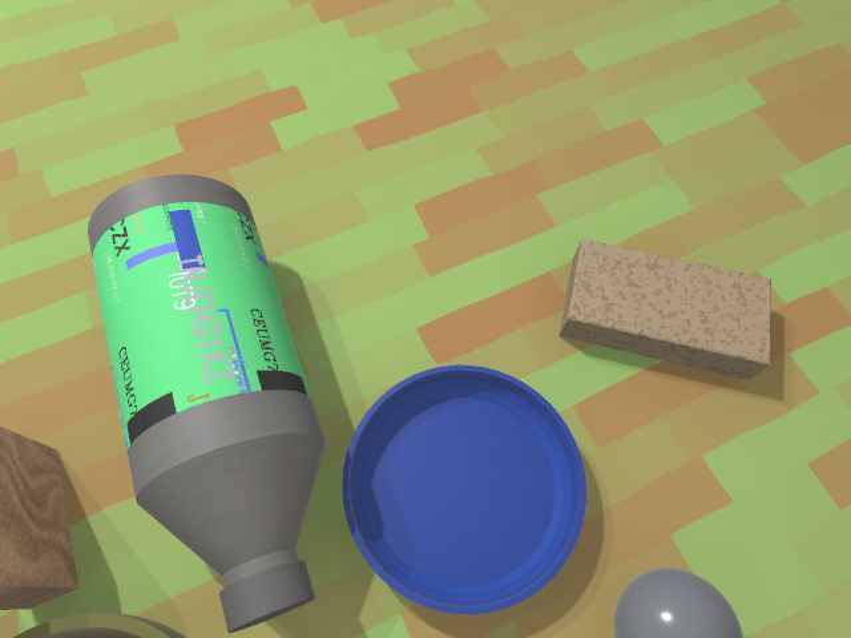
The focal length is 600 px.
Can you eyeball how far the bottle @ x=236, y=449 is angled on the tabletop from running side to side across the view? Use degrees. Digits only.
69

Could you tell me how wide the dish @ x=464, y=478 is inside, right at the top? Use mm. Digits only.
94

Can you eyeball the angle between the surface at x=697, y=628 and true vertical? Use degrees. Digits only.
82

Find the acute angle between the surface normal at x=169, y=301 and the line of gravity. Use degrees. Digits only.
1

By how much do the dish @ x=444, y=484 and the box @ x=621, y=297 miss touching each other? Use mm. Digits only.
36

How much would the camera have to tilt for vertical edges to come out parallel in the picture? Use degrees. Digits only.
65

